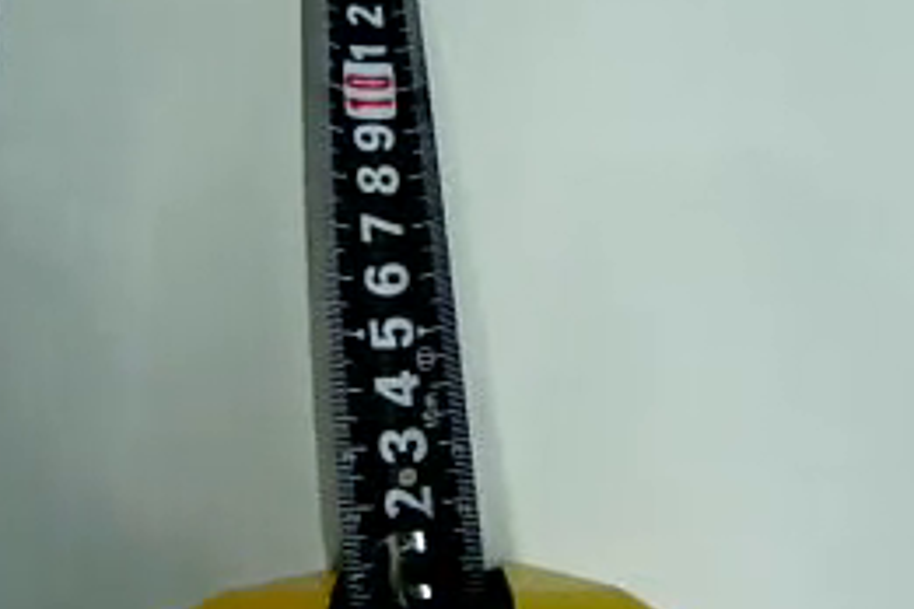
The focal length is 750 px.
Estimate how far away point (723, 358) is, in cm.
13.9
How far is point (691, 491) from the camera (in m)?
0.13
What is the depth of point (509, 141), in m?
0.16
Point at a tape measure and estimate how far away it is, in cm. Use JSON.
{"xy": [390, 414], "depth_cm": 12.4}
